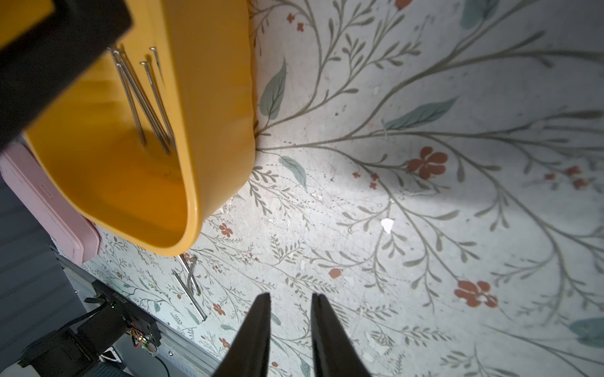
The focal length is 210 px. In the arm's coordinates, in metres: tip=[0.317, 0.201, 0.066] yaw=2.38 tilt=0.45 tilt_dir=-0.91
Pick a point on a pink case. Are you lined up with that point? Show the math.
Pink case: pixel (74, 234)
Going straight down, the gripper lands at: (332, 232)
Gap right in the picture ≈ -0.386 m
Gap up in the picture ≈ -0.107 m
Picture right, in the arm's axes = (cos(yaw), sin(yaw)) = (cos(2.38), sin(2.38)) = (-0.724, 0.690)
Picture up, in the arm's axes = (-sin(yaw), cos(yaw)) = (-0.690, -0.724)
Move = gap right × picture right + gap up × picture up = -0.386 × (-0.724, 0.690) + (-0.107) × (-0.690, -0.724) = (0.353, -0.189) m
New position = tip + move = (0.317, 0.201) + (0.353, -0.189) = (0.670, 0.012) m
Length of the move = √(0.353² + (-0.189)²) = 0.400 m
Lined up (within 0.02 m)? 0.400 ≥ 0.02, so no
